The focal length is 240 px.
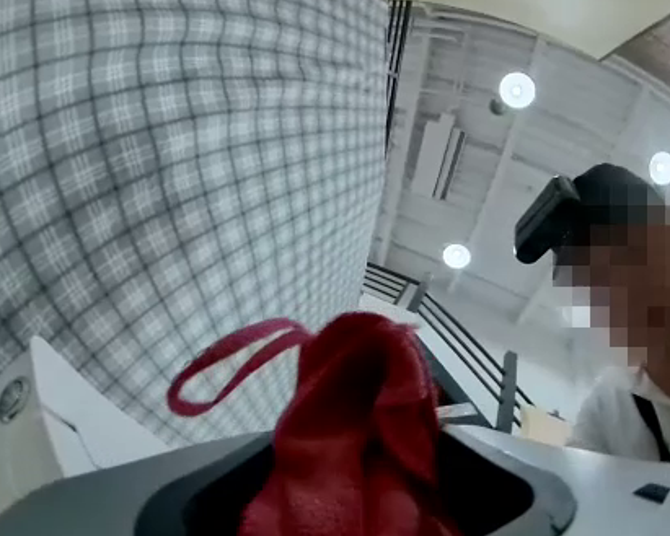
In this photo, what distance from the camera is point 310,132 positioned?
0.678 meters

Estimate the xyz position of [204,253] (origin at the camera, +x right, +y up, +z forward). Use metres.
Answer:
(-0.272, 0.035, 0.497)

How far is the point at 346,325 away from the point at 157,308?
47.5 centimetres

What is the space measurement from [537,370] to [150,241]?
5826mm

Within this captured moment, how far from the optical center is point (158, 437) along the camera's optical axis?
0.482 metres

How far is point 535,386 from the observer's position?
3376mm

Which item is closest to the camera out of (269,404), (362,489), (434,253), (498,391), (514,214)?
(362,489)

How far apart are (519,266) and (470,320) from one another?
156.2 centimetres

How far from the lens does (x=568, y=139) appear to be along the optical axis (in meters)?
2.926

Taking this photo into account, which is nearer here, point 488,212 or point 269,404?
point 269,404

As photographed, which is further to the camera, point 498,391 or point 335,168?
point 498,391

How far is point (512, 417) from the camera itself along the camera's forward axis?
1.943m

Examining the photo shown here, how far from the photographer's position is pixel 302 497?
72mm

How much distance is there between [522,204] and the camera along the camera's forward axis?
3.819 metres

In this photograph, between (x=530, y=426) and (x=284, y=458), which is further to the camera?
(x=530, y=426)

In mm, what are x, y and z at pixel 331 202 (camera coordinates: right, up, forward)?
(-14, 232, 876)

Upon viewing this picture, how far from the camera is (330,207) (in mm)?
873

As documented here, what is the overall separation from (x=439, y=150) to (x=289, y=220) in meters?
4.431

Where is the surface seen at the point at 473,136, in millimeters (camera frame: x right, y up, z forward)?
(2358, 2429, 3769)

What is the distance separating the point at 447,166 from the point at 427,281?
2.192m

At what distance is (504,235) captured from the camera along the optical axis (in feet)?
13.808

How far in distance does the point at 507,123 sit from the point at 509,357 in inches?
152.07

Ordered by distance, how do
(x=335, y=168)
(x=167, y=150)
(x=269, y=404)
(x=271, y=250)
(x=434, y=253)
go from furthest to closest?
(x=434, y=253), (x=269, y=404), (x=335, y=168), (x=271, y=250), (x=167, y=150)
